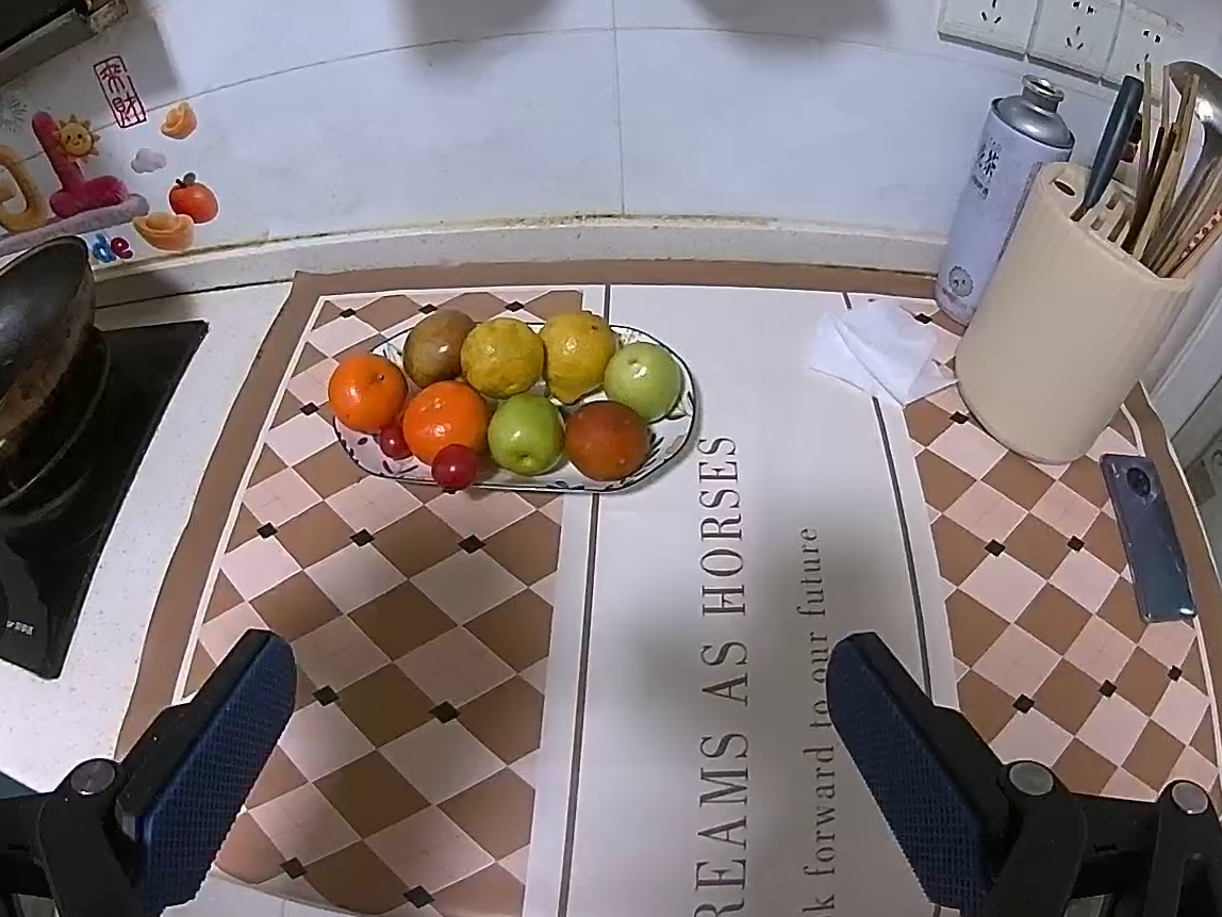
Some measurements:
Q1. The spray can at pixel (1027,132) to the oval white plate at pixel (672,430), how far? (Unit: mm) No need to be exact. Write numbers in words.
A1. Three hundred eighty-one millimetres

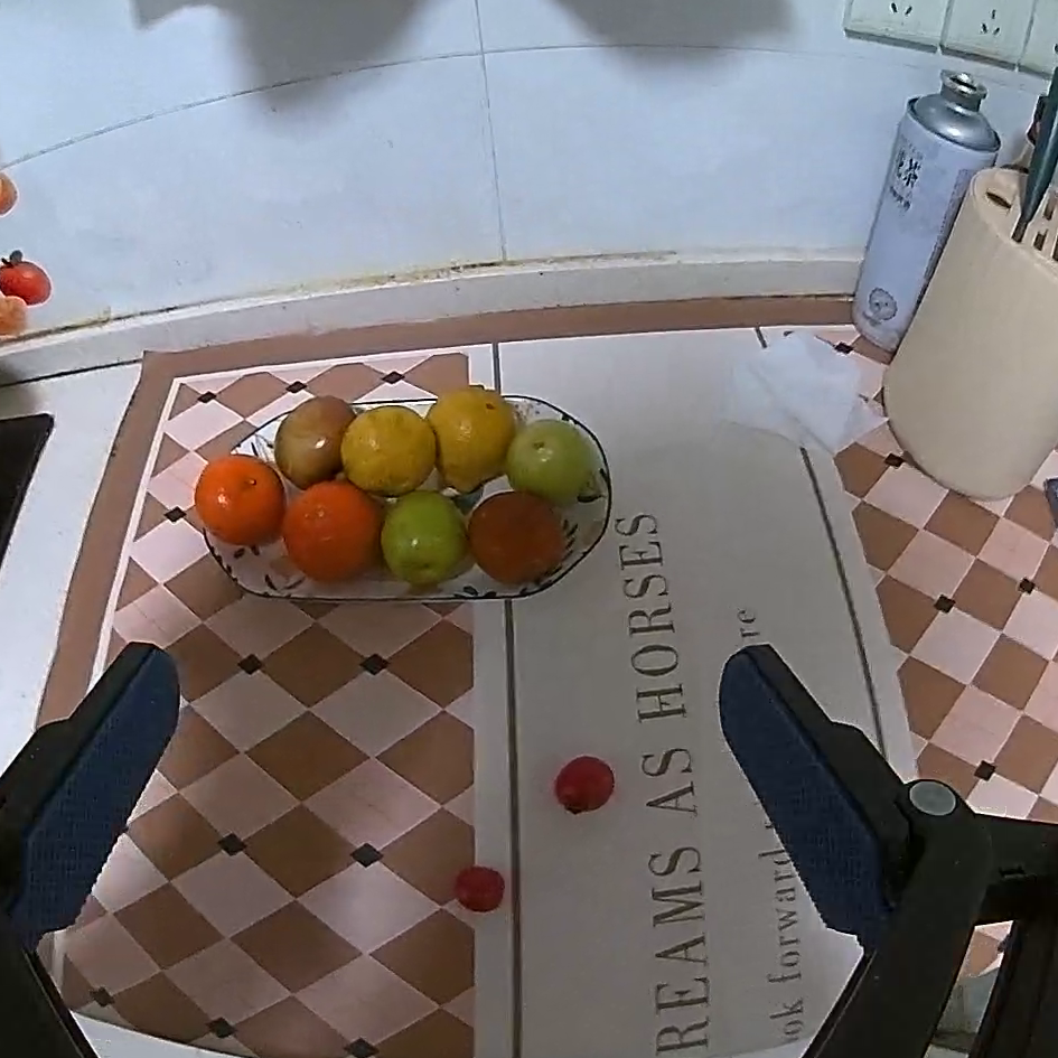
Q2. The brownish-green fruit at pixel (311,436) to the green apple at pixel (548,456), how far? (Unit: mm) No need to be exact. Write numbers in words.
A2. One hundred fifty-four millimetres

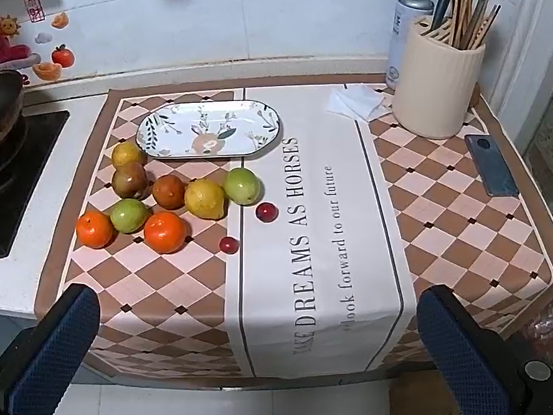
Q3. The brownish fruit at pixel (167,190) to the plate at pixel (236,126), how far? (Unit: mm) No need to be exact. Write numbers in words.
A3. Two hundred fourteen millimetres

